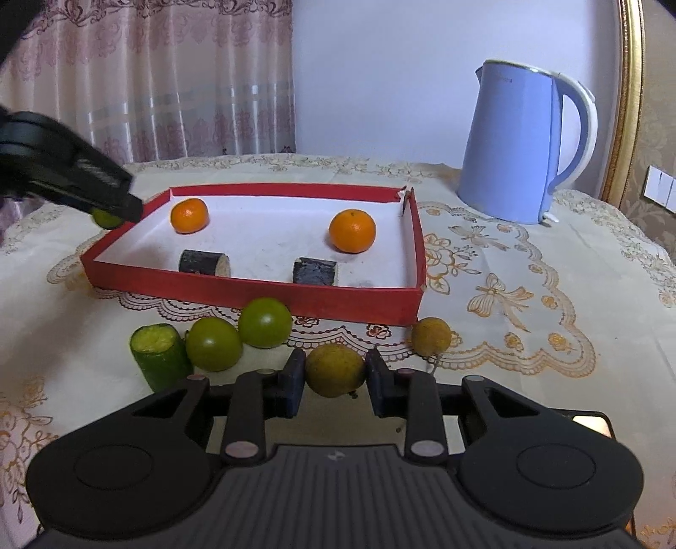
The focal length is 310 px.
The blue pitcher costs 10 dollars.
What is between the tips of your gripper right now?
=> A round yellow-brown fruit is between the gripper's tips.
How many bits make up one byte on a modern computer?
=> Eight bits
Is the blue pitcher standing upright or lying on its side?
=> The blue pitcher is standing upright on the table.
What is the distance between the yellow-brown fruit at (x=336, y=370) and pixel (x=551, y=341), measured point to point?
=> 19.2 cm
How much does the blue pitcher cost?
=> The blue pitcher costs 10 dollars.
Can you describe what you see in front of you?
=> I see a table covered with a pale cloth decorated with gold floral patterns, with a red-rimmed white tray holding two orange fruits and two dark cylindrical pieces. Several round green and yellow-brown fruits and a cut green piece that looks like cucumber sit in front of the tray, and a blue pitcher stands to the right. Behind the table are a patterned curtain and a plain pale wall.
